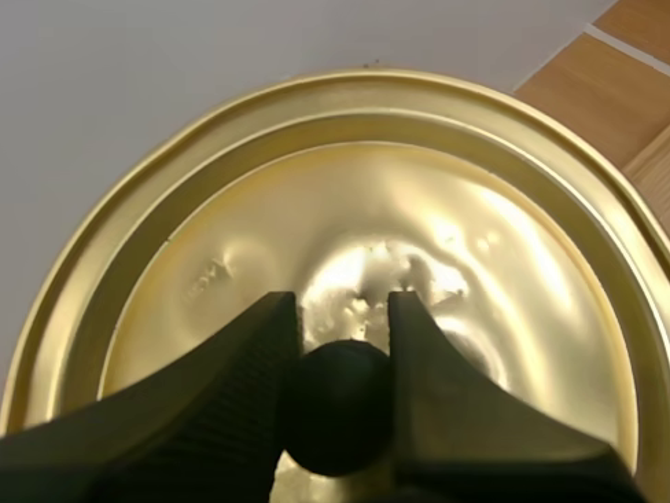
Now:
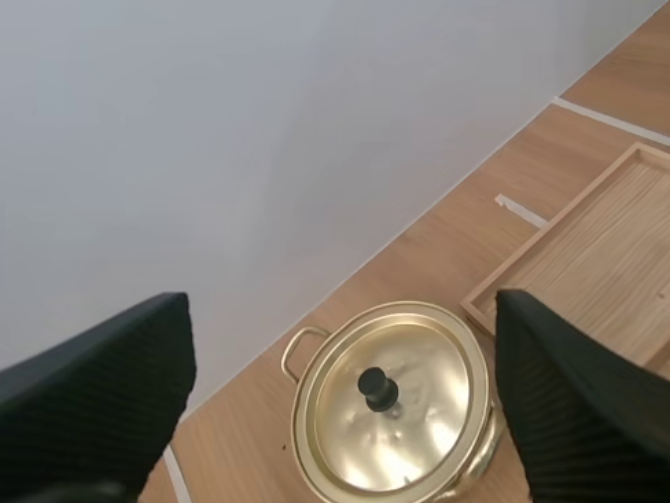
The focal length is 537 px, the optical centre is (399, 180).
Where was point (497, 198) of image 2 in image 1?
hidden
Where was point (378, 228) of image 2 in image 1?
hidden
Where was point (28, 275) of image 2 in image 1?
hidden
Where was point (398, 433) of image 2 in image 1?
hidden
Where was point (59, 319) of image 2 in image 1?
hidden
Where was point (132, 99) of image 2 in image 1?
hidden
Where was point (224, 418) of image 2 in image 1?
hidden
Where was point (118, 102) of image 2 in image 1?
hidden
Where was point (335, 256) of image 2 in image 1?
hidden
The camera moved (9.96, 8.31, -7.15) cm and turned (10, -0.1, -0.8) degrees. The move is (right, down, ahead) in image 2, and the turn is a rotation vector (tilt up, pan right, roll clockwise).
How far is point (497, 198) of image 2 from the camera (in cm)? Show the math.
In image 1: hidden, so can't triangulate
Depth by eye ≈ 62.3 cm
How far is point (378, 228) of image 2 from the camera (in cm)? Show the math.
In image 1: hidden, so can't triangulate
Depth by eye ≈ 62.2 cm
